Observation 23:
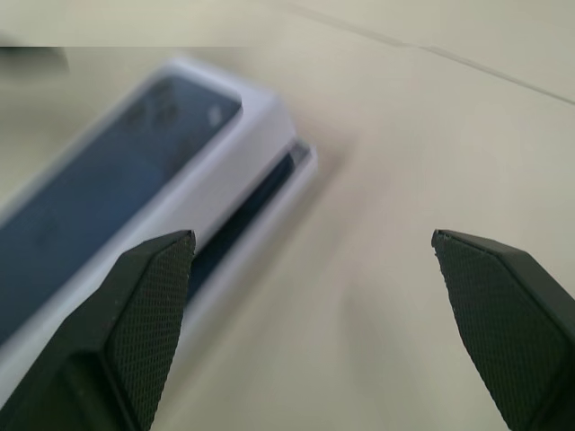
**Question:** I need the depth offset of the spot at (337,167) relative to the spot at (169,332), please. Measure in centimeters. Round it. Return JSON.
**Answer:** {"estimate_cm": 12}

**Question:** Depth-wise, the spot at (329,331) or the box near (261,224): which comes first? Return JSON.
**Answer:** {"estimate": "spot at (329,331)"}

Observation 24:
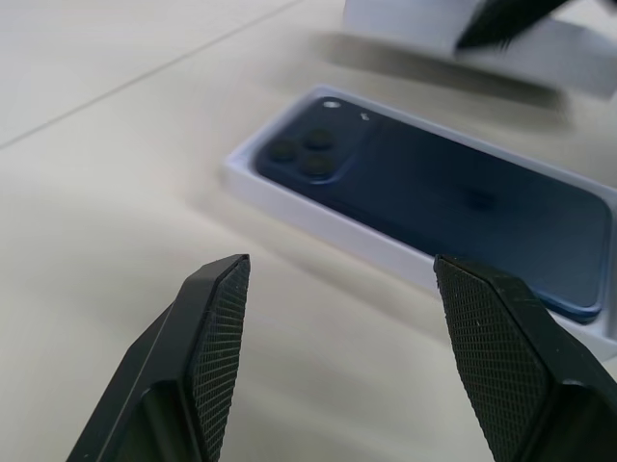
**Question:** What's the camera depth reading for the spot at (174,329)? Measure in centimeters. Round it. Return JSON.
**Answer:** {"estimate_cm": 7}

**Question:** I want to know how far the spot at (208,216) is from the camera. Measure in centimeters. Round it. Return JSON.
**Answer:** {"estimate_cm": 18}

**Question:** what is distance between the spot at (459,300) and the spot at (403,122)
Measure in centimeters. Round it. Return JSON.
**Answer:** {"estimate_cm": 14}

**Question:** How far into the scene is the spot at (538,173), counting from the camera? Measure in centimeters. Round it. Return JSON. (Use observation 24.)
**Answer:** {"estimate_cm": 19}

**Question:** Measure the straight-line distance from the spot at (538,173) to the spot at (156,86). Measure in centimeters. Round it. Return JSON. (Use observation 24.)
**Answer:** {"estimate_cm": 24}

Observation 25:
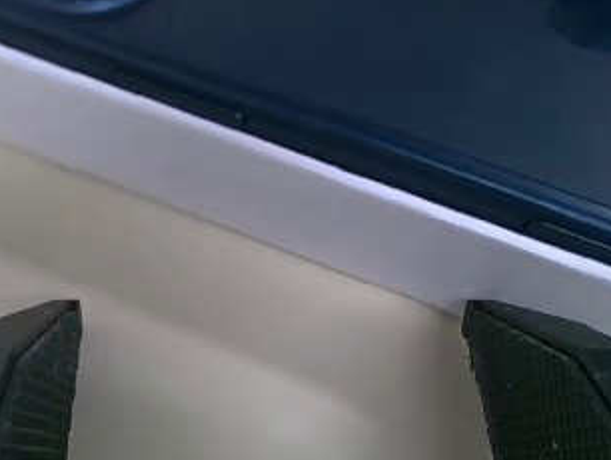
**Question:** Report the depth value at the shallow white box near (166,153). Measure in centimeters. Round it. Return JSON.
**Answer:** {"estimate_cm": 10}

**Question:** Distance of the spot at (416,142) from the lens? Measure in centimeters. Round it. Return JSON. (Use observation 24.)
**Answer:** {"estimate_cm": 19}

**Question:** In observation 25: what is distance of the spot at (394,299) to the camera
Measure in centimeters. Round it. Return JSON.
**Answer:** {"estimate_cm": 11}

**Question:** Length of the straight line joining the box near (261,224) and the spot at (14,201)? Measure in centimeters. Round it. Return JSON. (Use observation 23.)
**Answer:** {"estimate_cm": 12}

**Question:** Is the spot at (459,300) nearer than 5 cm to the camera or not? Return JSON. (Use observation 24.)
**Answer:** {"estimate": false}

